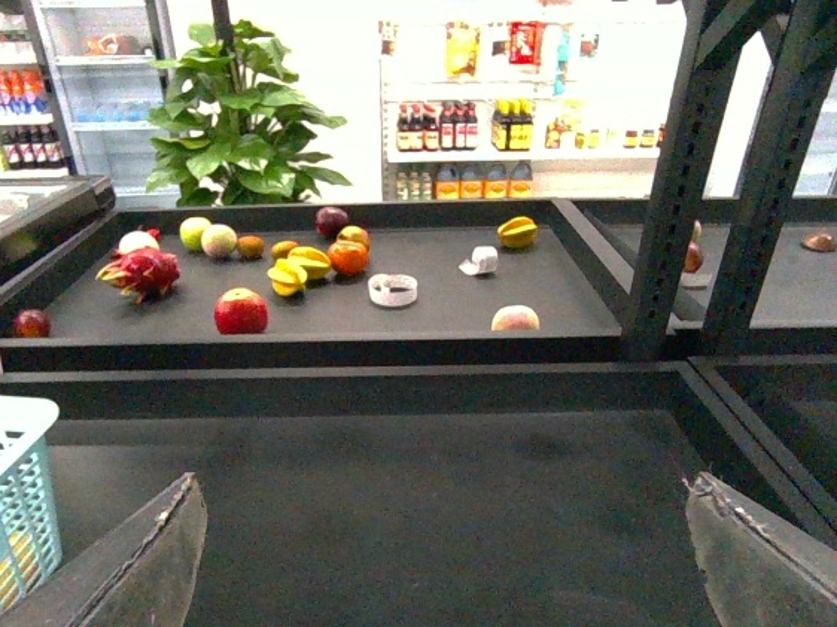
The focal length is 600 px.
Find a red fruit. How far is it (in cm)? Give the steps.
Location: (148, 270)
Edges: (126, 294), (155, 249)
Size in the image = √((155 − 126)² + (294 − 249)²) = 54 px
Physical size ≈ 11.2 cm
Distance from the camera = focal length × physical size ÷ size in the image = 600 × 11.2 ÷ 54 = 124.4 cm
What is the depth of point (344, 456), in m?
0.793
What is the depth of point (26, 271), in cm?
119.3
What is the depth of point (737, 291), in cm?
87.1
